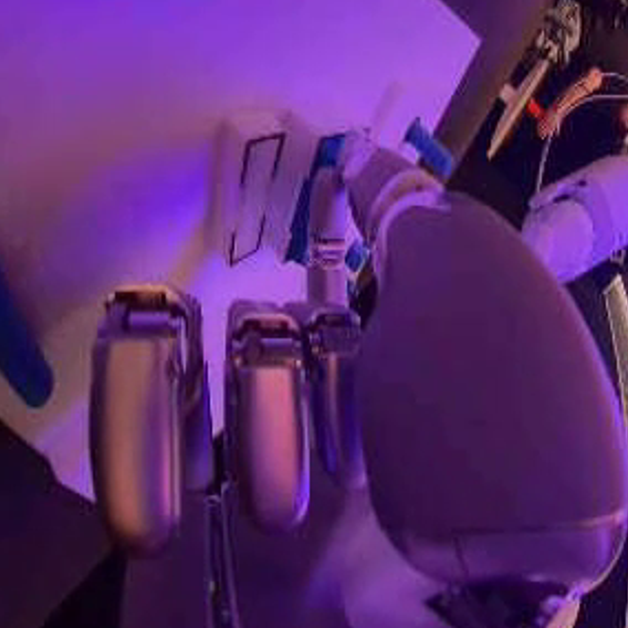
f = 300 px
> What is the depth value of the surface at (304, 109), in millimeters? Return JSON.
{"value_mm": 128}
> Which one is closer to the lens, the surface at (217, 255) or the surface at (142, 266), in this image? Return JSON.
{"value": "surface at (142, 266)"}
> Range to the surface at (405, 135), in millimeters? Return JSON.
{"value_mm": 220}
